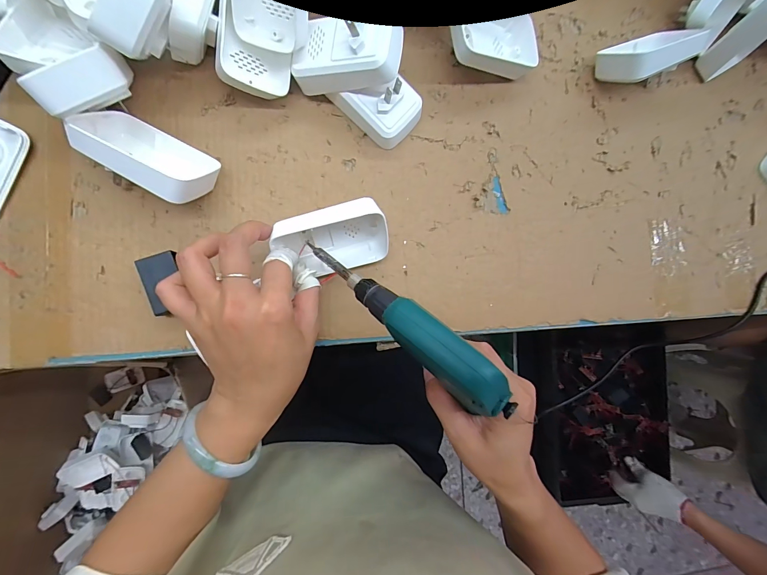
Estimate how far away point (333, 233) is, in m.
0.267
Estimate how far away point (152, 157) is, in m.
0.260
